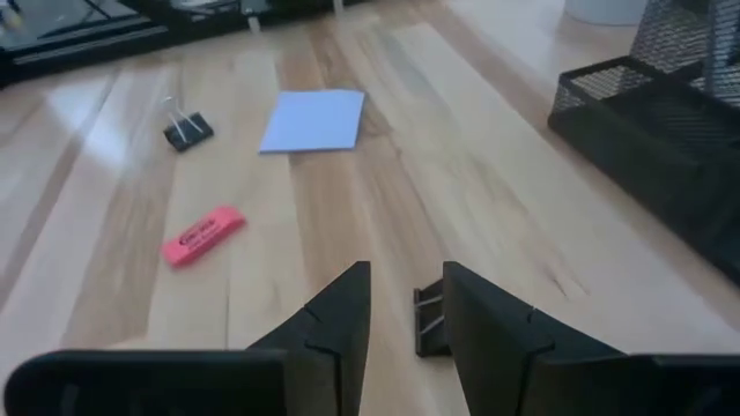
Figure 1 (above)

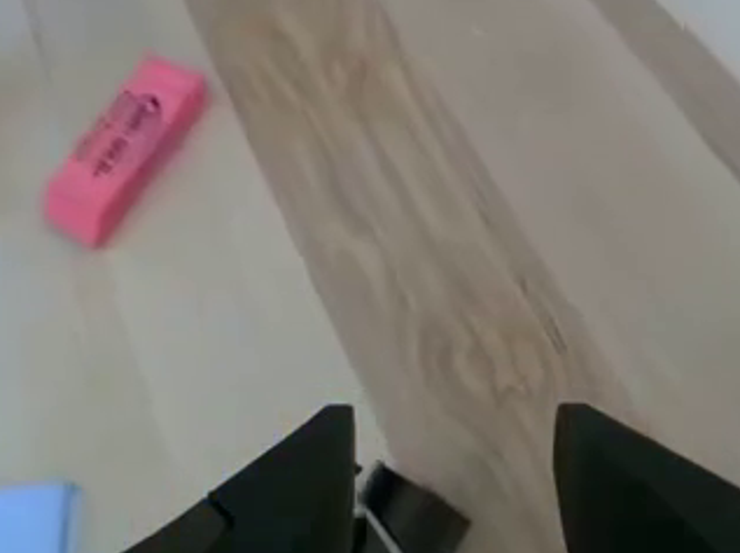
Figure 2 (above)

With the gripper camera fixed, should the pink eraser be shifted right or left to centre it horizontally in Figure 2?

Right.

